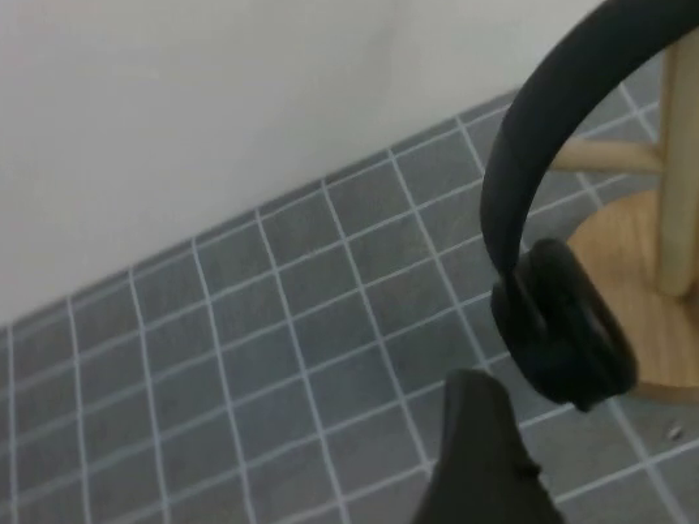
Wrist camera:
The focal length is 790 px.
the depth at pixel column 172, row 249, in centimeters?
54.5 centimeters

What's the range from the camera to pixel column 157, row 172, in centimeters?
49.1 centimeters

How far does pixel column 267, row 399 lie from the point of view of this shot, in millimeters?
452 millimeters

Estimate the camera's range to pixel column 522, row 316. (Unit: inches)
12.1 inches

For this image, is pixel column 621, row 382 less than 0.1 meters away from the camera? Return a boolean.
false

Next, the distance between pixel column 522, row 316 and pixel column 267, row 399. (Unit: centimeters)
19.2 centimeters

